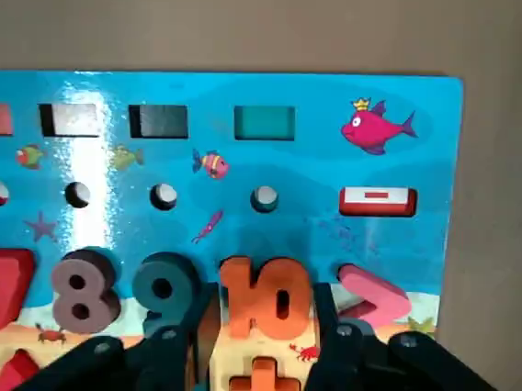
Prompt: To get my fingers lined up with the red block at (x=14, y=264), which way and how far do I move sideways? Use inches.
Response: 4.6 left

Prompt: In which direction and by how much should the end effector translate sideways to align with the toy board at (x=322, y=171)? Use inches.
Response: 0.9 right

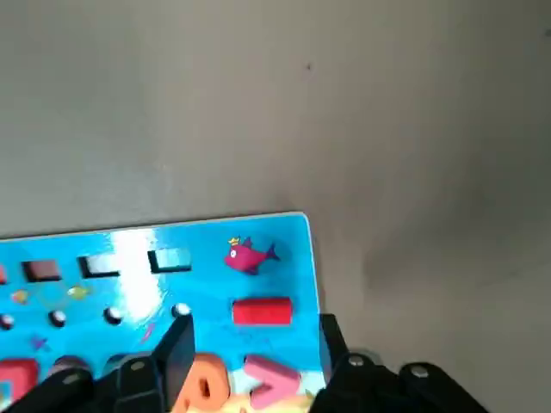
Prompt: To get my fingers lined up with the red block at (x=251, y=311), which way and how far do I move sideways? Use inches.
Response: 0.2 left

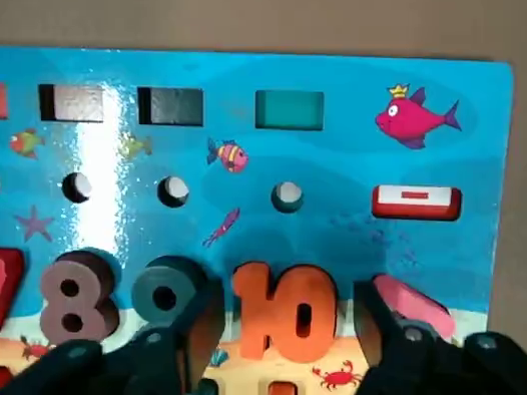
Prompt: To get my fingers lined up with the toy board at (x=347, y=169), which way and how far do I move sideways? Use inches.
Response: 0.8 right

